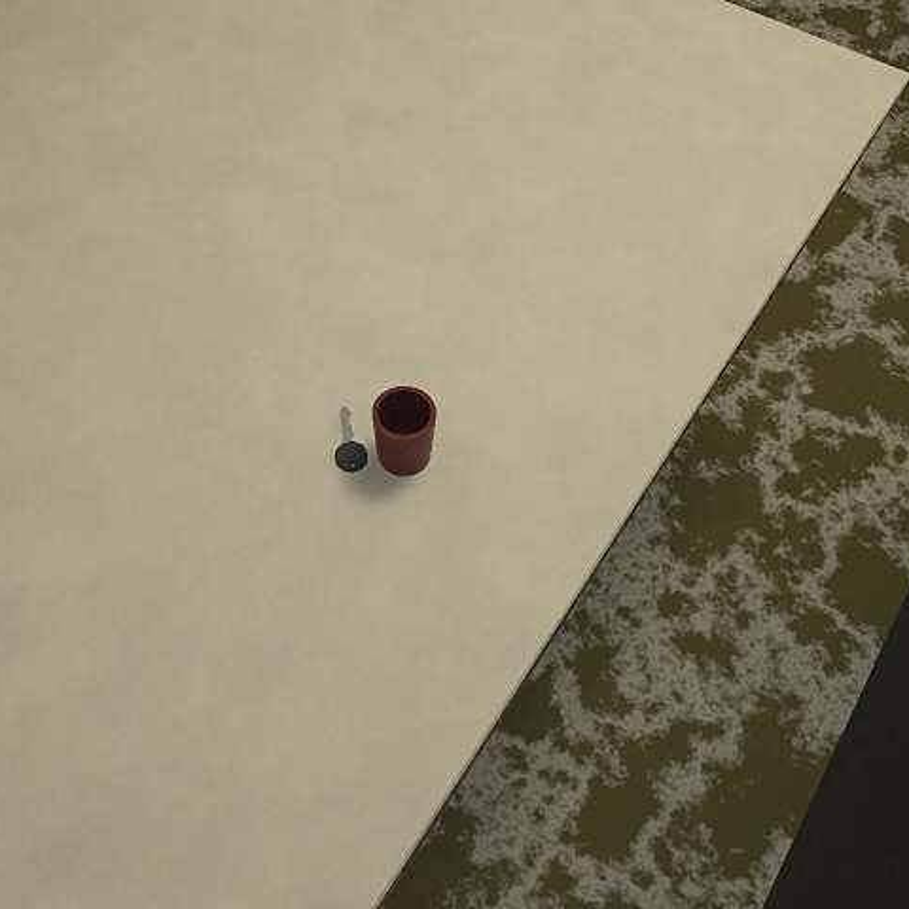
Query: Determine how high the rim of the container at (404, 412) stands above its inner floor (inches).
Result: 1.9 inches
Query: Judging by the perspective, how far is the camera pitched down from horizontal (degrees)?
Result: 59 deg
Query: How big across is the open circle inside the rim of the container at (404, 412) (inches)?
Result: 1.5 inches
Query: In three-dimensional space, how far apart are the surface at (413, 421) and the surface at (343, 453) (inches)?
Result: 2.2 inches
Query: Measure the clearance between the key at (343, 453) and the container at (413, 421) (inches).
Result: 0.3 inches
